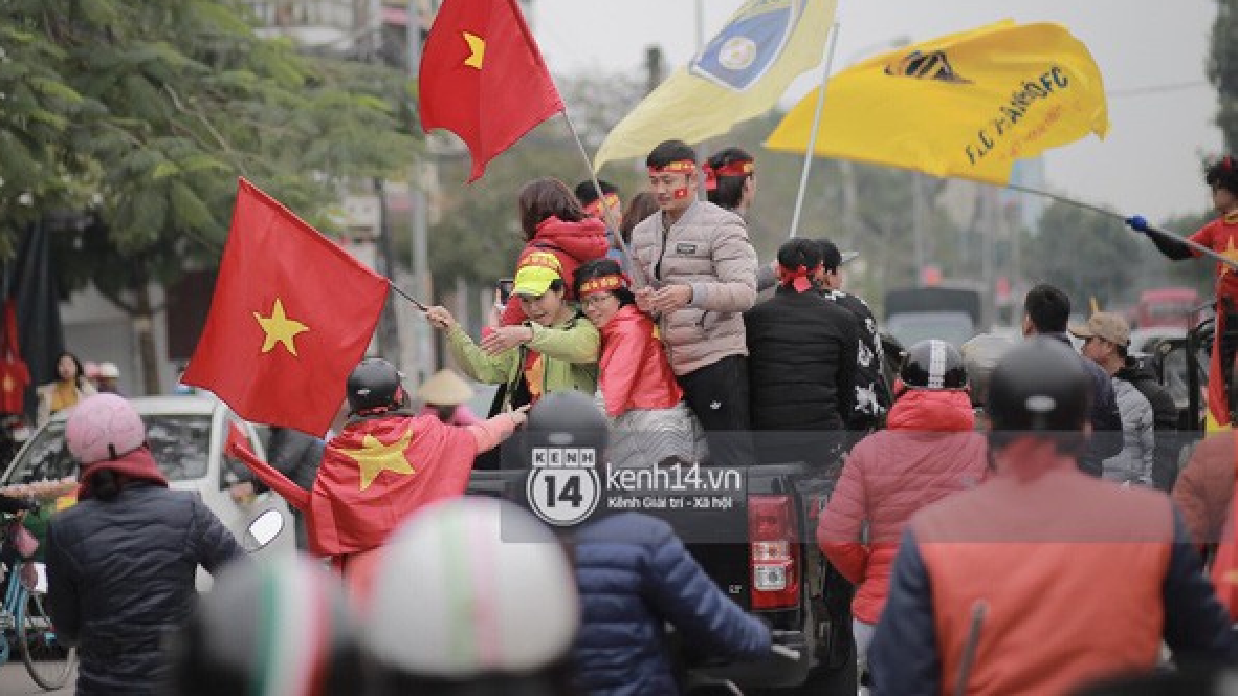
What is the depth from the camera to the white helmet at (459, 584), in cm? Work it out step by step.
Opposite edges: (362, 613), (581, 613)
True span across the view ≈ 33.3 cm
Apparent span = 581 − 362 = 219 px
Focal length ≈ 4000 px
Depth = focal length × true span ÷ apparent span = 4000 × 33.3 ÷ 219 = 608.2 cm
